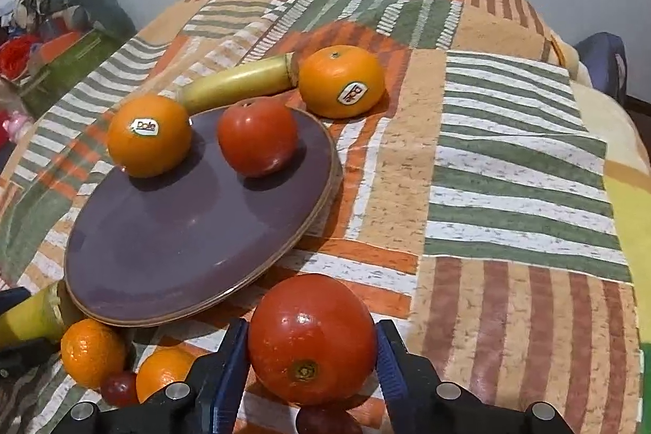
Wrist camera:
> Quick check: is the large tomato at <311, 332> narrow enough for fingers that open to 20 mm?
Nope
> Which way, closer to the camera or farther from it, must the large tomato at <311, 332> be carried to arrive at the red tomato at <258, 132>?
Farther
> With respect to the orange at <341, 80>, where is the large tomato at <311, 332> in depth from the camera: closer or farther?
Closer
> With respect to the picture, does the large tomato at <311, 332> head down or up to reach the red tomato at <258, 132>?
Up
